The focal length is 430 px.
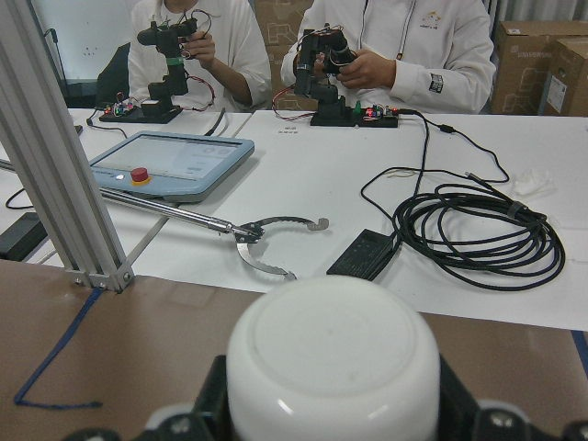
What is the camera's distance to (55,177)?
0.388 m

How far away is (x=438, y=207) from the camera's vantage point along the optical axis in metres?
0.674

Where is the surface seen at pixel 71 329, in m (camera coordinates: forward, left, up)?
(0.433, 0.228, -0.110)

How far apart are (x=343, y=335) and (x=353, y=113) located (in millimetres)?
919

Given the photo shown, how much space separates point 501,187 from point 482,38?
61.9 cm

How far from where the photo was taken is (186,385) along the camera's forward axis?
0.373 metres

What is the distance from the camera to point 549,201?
67.5 cm

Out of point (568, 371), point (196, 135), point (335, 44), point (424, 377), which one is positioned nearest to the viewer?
point (424, 377)

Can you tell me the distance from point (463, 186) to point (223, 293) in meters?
0.468

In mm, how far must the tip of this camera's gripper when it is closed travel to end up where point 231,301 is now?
300

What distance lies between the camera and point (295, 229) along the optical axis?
0.670 m

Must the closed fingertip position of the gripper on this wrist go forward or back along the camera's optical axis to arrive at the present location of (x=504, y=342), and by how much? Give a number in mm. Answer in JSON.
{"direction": "forward", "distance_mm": 222}

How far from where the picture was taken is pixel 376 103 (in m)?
1.130

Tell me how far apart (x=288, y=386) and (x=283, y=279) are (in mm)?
473

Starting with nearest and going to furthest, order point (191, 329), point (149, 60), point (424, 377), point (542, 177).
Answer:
point (424, 377) < point (191, 329) < point (542, 177) < point (149, 60)

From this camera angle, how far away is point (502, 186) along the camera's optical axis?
722 millimetres

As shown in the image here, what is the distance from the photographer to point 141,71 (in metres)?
1.438

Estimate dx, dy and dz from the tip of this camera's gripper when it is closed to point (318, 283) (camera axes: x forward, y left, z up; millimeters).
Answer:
(-19, 4, 37)

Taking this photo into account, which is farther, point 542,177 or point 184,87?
point 184,87

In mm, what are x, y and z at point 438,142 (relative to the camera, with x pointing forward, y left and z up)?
(875, -292, 159)

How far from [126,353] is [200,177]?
407mm

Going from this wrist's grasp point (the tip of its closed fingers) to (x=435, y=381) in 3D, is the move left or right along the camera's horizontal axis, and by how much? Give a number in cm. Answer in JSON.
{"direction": "right", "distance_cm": 2.7}

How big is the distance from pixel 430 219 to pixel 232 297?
13.86 inches

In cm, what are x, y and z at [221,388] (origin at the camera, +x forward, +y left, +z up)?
(12.9, 2.2, -5.0)

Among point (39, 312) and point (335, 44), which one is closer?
point (39, 312)

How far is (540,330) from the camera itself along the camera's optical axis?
1.282ft

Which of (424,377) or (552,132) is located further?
(552,132)
